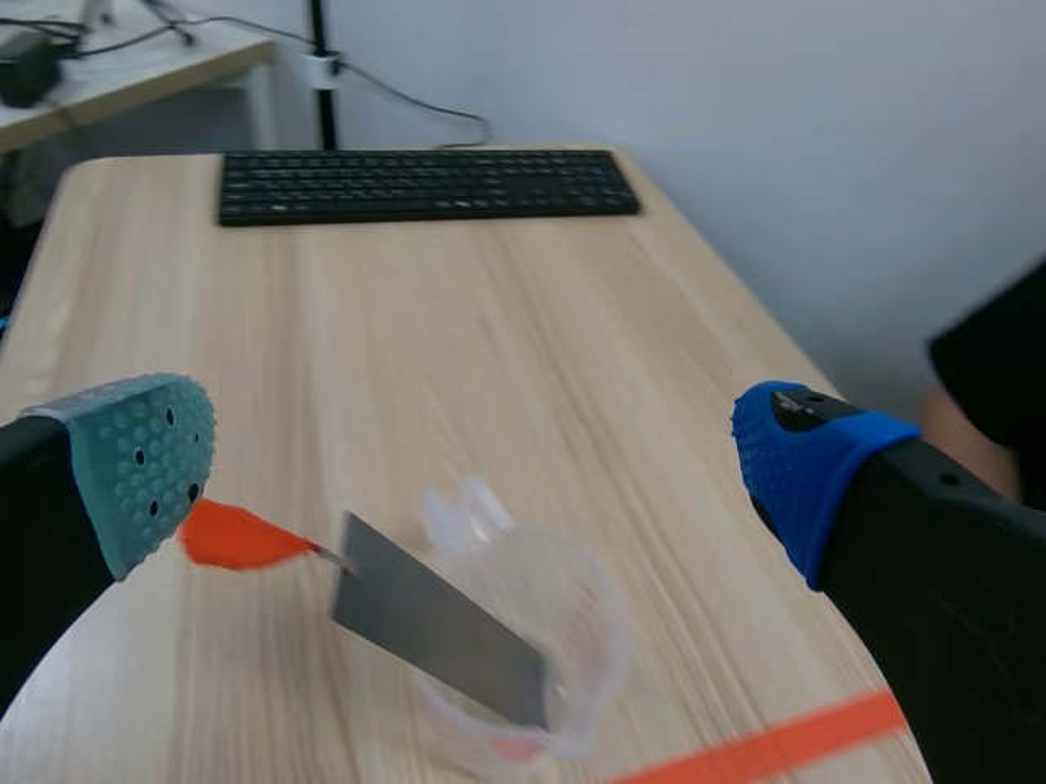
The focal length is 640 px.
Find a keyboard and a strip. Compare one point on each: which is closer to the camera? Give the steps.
Keyboard: at (427, 183), depth: about 64.7 cm
Strip: at (433, 621), depth: about 26.4 cm
Compare the depths: 26.4 < 64.7
Closer to the camera: strip
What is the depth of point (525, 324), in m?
0.531
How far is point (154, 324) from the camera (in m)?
0.476
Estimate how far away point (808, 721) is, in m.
0.328
